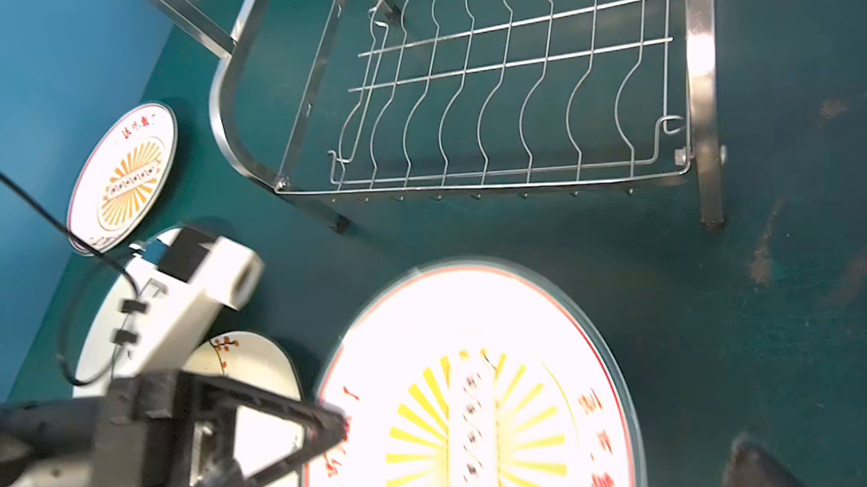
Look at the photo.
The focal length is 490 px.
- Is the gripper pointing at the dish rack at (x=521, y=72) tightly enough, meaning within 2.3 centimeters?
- no
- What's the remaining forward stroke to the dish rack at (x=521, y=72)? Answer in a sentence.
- For the fingertips to be even with the dish rack at (x=521, y=72), the arm must advance 36.4 centimeters.
